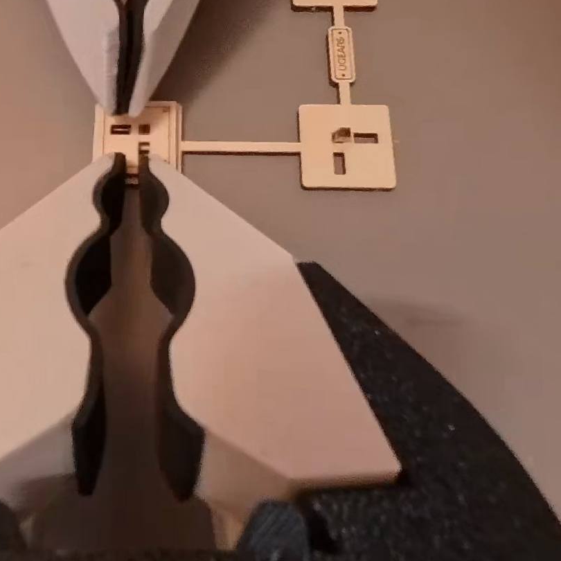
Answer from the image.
**Question:** how far between the surface at (209,519) and the small square plate @ (135,134)
A rough figure will do.
**Answer:** Around 4 inches.

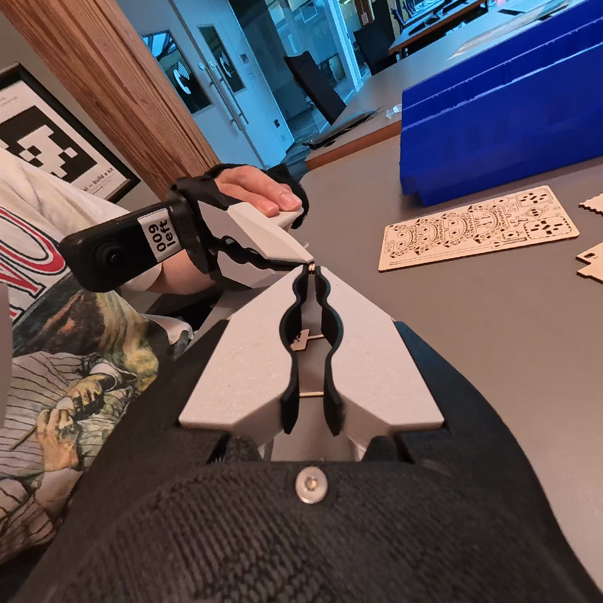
**Question:** how far between the surface at (384,201) and the laser-cut wooden sheet @ (481,228)
A rough figure will do.
**Answer:** Around 7 inches.

